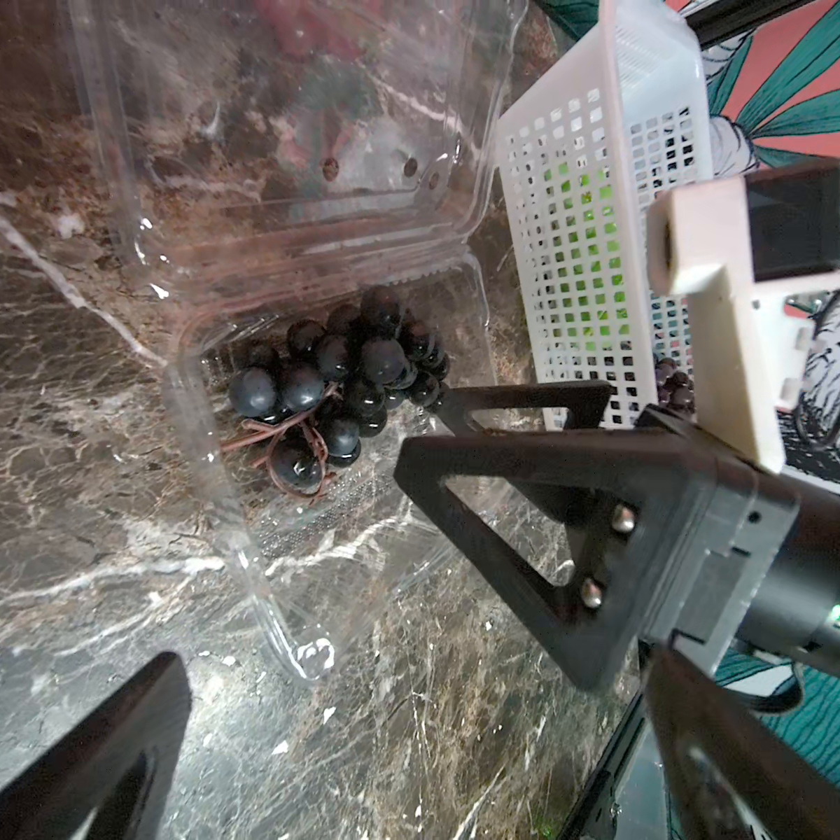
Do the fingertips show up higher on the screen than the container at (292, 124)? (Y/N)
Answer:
N
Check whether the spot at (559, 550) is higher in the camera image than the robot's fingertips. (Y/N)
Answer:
Y
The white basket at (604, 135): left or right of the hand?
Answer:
Right
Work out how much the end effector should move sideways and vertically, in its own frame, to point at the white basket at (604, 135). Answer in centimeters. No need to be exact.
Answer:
12 cm to the right, then 10 cm up
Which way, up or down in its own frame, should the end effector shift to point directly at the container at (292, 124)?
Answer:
Up
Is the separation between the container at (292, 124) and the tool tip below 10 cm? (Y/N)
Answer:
N
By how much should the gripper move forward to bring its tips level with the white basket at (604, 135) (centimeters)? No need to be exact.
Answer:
27 cm
